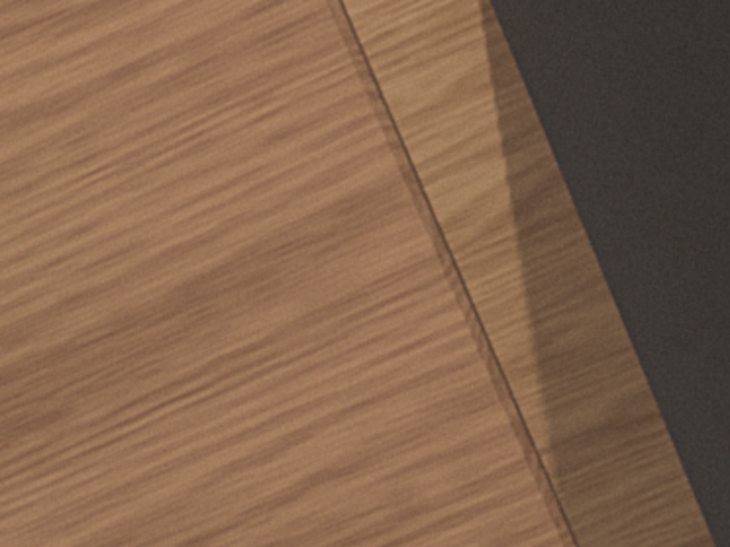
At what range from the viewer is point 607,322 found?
3.824 ft

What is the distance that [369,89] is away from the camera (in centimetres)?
22.6

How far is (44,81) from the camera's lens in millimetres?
227

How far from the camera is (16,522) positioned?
0.790ft

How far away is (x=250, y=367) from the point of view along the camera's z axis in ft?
0.769

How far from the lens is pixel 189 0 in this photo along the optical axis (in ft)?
0.736

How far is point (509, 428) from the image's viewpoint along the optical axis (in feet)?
0.769

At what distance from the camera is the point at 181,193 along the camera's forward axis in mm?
230
